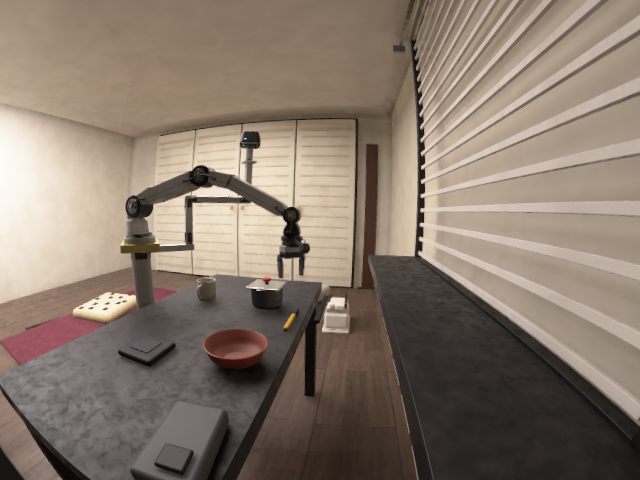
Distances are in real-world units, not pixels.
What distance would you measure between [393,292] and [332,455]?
88.7 cm

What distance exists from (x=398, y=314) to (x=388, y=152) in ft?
11.679

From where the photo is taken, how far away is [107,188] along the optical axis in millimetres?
3847

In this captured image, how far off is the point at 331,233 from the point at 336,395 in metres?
2.624

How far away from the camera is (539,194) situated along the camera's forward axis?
1.943 ft

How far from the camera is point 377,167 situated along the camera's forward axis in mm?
3826

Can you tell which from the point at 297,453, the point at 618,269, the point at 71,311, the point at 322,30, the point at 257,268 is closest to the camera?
the point at 618,269

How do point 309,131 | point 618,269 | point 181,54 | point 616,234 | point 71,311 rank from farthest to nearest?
1. point 309,131
2. point 71,311
3. point 181,54
4. point 616,234
5. point 618,269

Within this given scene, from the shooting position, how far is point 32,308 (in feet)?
6.140

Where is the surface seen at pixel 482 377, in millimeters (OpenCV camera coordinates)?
(284, 241, 367)

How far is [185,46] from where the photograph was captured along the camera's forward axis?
181.2cm

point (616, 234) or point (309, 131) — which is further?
point (309, 131)

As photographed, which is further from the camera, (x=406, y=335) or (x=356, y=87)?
(x=356, y=87)

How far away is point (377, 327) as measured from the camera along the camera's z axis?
2.598 metres

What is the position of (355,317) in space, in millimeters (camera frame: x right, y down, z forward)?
(393, 859, 2874)

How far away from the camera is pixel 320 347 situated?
7.135ft

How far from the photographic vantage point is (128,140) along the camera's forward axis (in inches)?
165.69

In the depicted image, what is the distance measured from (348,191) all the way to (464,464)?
3745mm

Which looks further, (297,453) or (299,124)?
(299,124)

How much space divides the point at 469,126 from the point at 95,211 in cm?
536.3

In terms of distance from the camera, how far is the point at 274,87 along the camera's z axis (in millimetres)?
2926

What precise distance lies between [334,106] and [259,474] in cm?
405.2

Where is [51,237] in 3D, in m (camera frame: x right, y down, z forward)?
(-4.147, -0.039, 2.663)
